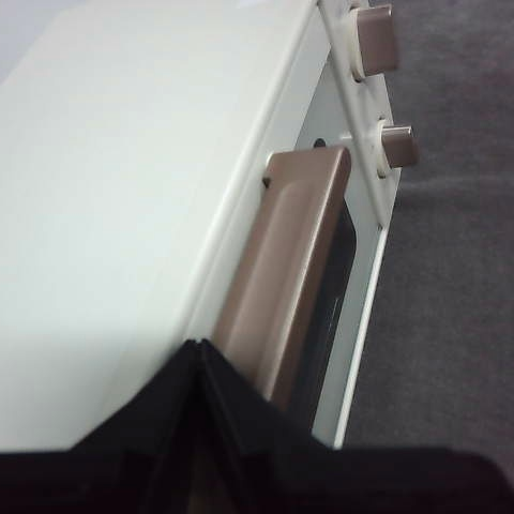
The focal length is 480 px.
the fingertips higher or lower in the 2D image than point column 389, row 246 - Lower
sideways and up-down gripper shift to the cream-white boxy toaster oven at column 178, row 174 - 1 centimetre left; 4 centimetres up
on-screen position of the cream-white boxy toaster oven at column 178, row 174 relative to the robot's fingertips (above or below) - Above
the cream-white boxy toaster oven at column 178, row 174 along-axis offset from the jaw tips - 7 centimetres
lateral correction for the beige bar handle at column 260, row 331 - Right
